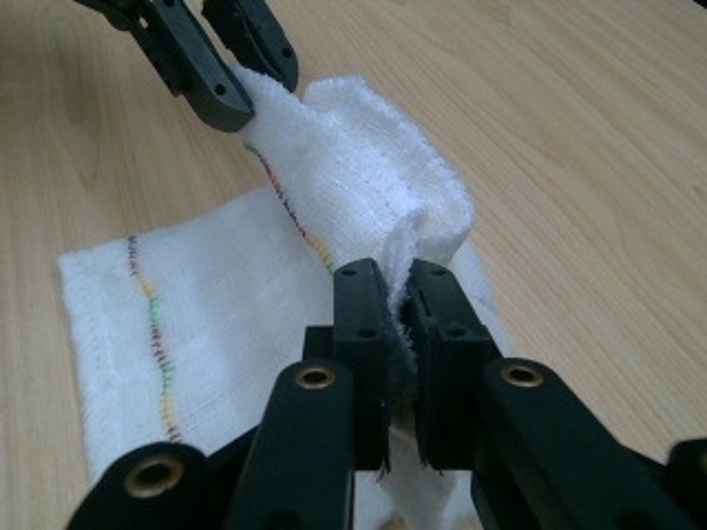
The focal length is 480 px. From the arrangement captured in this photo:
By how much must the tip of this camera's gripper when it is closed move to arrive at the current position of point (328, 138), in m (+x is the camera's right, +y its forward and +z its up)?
(-0.014, 0.001, 0.037)

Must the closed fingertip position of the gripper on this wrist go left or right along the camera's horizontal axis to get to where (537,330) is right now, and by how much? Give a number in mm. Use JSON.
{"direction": "right", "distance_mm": 69}

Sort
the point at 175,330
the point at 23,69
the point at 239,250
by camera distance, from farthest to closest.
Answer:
the point at 23,69 > the point at 239,250 > the point at 175,330

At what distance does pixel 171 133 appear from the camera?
0.25 m

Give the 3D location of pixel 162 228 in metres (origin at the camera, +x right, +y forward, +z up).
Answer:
(-0.084, 0.211, 0.016)

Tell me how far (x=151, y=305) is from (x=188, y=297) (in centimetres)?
1.5

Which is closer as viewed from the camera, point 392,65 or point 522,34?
point 392,65

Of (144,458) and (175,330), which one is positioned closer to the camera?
(144,458)

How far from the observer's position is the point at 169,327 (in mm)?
184

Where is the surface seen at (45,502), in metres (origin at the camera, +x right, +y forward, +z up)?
(-0.095, 0.147, -0.074)

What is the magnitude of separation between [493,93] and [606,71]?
0.09 m

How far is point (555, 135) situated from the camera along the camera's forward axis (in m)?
0.28

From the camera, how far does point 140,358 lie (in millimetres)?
176

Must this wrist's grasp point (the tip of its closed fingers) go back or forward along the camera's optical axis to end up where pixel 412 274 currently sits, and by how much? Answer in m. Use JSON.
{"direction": "back", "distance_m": 0.019}

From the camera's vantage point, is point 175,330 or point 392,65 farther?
point 392,65

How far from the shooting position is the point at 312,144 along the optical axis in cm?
11.6

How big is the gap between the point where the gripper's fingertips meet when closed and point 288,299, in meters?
0.09

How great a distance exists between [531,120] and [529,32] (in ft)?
0.34

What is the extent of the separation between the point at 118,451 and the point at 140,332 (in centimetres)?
4.4

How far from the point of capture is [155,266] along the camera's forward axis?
0.20m

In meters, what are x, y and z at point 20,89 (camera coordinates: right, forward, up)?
(-0.179, 0.255, 0.094)

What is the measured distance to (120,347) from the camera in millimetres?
178

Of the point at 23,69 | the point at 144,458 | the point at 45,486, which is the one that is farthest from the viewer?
the point at 23,69

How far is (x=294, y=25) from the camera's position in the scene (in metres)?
0.32

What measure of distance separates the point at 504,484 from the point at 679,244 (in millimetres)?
226

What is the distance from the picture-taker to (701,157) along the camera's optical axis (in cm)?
27.9
